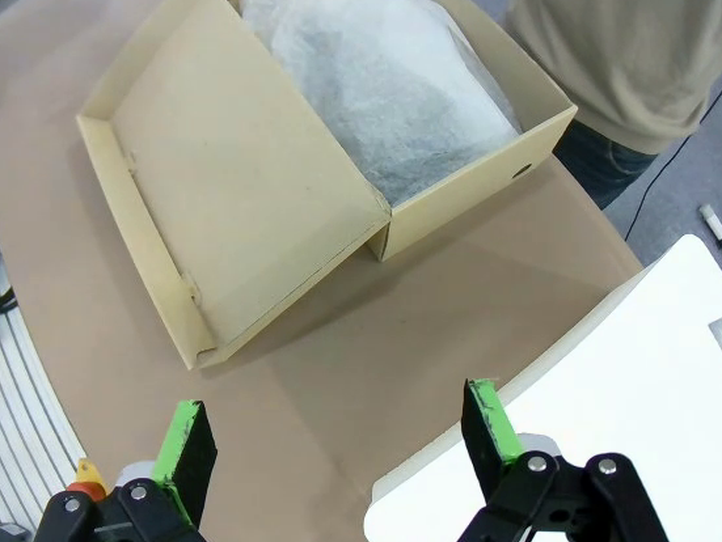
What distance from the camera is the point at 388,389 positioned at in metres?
0.425

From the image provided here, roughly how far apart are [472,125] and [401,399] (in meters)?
0.257

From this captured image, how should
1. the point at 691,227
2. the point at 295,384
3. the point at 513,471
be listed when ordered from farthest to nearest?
the point at 691,227, the point at 295,384, the point at 513,471

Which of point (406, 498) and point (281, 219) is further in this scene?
point (281, 219)

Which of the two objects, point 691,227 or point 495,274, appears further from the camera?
point 691,227

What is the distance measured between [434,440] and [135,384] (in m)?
0.290

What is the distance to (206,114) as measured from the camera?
414 mm

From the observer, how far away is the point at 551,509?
0.296ft

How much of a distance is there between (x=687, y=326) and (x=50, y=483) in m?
0.811

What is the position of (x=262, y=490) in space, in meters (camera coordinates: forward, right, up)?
(0.394, -0.088, -0.200)

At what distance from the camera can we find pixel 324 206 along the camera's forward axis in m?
0.365

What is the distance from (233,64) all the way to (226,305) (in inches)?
8.88

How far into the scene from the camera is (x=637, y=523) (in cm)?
7.3

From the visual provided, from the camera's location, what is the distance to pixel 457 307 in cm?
44.9

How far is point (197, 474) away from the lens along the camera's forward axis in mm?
115

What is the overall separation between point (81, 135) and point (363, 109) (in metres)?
0.356

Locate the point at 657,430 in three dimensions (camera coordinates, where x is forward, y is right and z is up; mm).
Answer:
(404, 307, -163)

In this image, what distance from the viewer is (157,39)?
1.439 ft

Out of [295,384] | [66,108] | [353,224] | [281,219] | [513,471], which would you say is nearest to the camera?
[513,471]

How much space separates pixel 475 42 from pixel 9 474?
2.660 ft

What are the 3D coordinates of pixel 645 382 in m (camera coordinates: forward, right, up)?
(0.417, 0.293, -0.114)

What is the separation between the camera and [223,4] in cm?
40.1

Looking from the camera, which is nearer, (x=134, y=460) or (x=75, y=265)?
(x=134, y=460)
